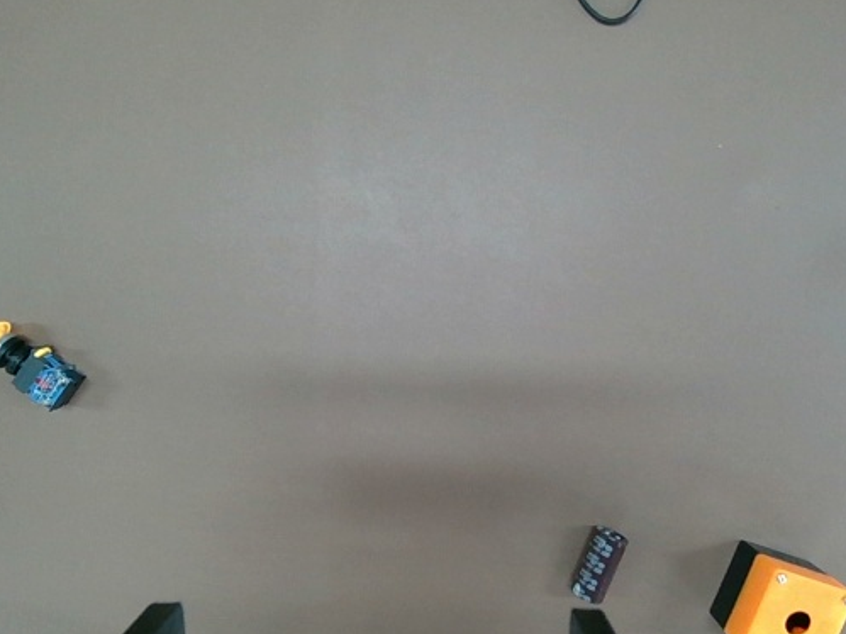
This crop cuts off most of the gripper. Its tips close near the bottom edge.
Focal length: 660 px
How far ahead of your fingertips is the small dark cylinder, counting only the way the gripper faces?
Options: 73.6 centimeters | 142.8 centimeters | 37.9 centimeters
37.9 centimeters
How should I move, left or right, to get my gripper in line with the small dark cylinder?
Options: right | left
right
